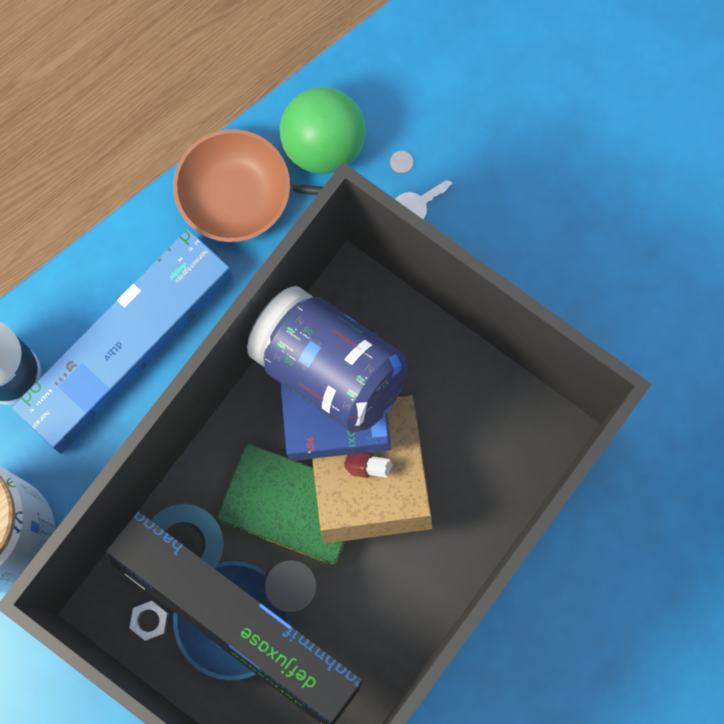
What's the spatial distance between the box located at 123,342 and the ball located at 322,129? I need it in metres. About 0.2 m.
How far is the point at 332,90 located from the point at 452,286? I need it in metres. About 0.2 m.
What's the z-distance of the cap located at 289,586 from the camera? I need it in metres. About 1.2 m.
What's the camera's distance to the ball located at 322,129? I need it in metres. About 1.3 m.
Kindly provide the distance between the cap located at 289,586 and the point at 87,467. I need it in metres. About 0.2 m.
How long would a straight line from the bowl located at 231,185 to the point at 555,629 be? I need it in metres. About 0.4 m.
